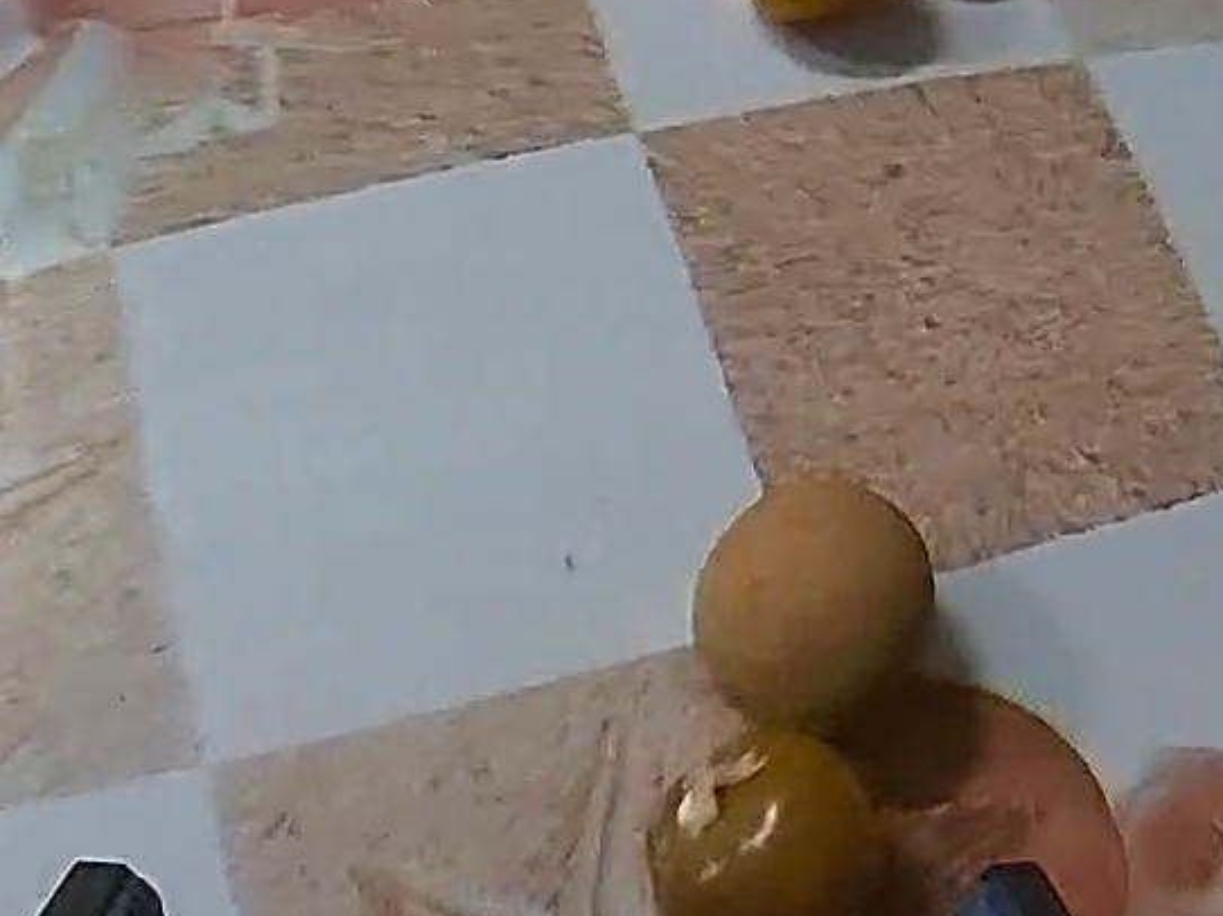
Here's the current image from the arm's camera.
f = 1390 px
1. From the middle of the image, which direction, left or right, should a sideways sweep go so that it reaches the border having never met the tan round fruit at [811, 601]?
Left
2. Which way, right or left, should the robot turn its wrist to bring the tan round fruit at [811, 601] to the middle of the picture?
Right
